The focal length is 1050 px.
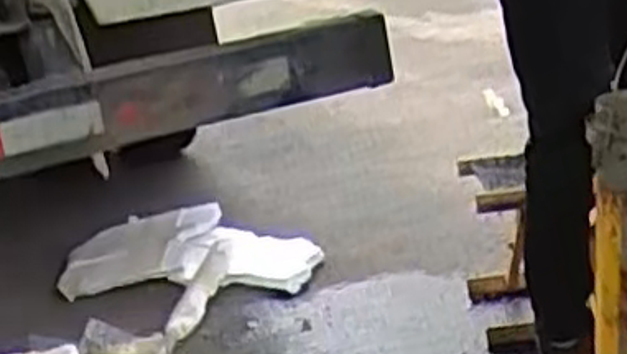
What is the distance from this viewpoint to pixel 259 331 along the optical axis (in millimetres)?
1800

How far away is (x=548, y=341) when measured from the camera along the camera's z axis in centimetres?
161.1

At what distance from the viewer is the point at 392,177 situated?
103.52 inches

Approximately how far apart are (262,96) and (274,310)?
1.445ft

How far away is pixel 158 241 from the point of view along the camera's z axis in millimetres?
2144

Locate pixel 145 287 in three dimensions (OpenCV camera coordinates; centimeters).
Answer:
(-31.1, 20.6, 196.2)

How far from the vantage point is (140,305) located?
197.6 cm

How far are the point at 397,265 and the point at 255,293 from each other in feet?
1.103

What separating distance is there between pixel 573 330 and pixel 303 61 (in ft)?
1.908

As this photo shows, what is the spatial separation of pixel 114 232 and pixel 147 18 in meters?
0.767

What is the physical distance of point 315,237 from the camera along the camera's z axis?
83.38 inches

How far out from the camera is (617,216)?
1.300 metres

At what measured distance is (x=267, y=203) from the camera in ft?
8.341

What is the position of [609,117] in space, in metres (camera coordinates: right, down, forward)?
(0.360, -0.072, 1.268)

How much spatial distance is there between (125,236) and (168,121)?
0.627 metres

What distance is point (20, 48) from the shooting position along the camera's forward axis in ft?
4.849

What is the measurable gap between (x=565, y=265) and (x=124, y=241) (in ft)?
3.064

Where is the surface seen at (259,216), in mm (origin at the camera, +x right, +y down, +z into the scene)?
(-130, 96, 2537)
